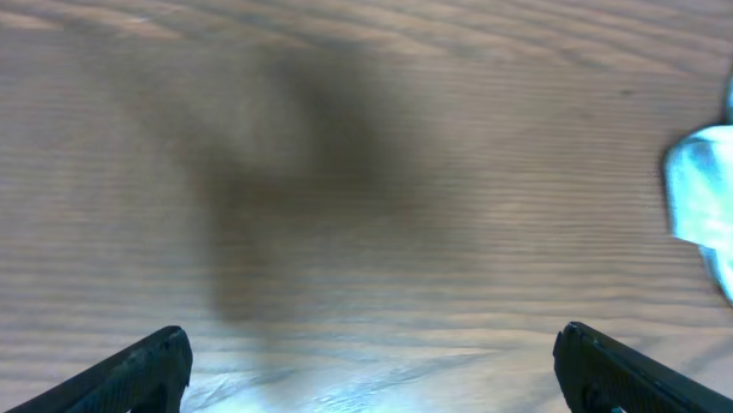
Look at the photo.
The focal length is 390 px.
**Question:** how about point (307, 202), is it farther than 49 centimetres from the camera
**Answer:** Nope

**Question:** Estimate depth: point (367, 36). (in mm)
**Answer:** 244 millimetres

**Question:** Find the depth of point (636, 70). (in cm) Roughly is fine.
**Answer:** 27 centimetres

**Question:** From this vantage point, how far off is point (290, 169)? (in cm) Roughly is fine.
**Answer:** 22 centimetres

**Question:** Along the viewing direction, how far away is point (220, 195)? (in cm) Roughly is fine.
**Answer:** 21 centimetres

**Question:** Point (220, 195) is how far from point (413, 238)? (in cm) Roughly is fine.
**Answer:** 11 centimetres

